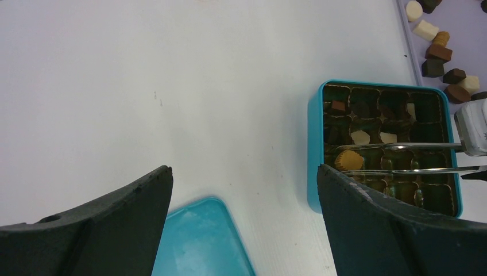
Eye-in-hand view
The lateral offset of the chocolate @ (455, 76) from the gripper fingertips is 13 inches to the right.
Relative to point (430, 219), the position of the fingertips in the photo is higher.
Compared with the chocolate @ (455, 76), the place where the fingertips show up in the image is lower.
